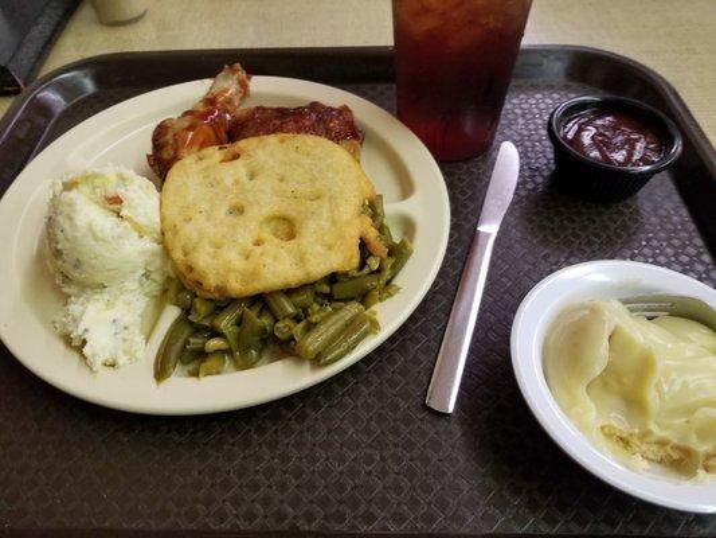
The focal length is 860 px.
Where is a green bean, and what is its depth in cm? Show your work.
Position in the image: (327, 331)
Edges: (298, 354), (359, 303)
Size in the image = √((359 - 298)² + (354 - 303)²) = 80 px
True size ≈ 4.0 cm
Distance = focal length × true size / size in the image = 860 × 4.0 / 80 = 43.0 cm
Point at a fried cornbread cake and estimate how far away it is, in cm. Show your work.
Position in the image: (263, 215)
Edges: (164, 232), (374, 197)
Size in the image = √((374 - 164)² + (232 - 197)²) = 213 px
True size ≈ 11.7 cm
Distance = focal length × true size / size in the image = 860 × 11.7 / 213 = 47.2 cm
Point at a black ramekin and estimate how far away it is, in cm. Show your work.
Position in the image: (597, 171)
Edges: (555, 163), (680, 135)
Size in the image = √((680 - 555)² + (163 - 135)²) = 128 px
True size ≈ 7.7 cm
Distance = focal length × true size / size in the image = 860 × 7.7 / 128 = 51.7 cm
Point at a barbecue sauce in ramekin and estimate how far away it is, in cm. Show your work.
Position in the image: (613, 137)
Edges: (563, 125), (662, 149)
Size in the image = √((662 - 563)² + (149 - 125)²) = 102 px
True size ≈ 6.2 cm
Distance = focal length × true size / size in the image = 860 × 6.2 / 102 = 52.3 cm
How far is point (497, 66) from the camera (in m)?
0.52
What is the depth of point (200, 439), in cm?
43.3
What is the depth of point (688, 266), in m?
0.50
